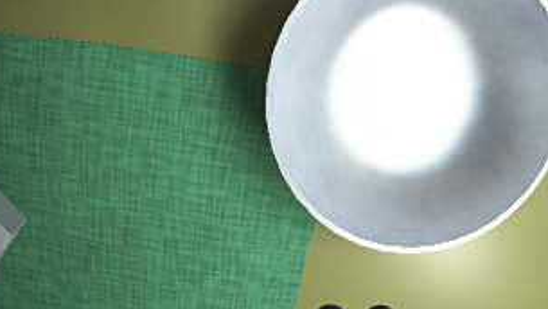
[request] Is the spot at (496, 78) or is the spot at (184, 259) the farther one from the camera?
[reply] the spot at (184, 259)
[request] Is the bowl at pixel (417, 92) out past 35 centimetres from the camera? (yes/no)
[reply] no
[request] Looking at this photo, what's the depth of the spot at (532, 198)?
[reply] approximately 25.8 centimetres
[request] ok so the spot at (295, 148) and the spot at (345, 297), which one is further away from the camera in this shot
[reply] the spot at (345, 297)
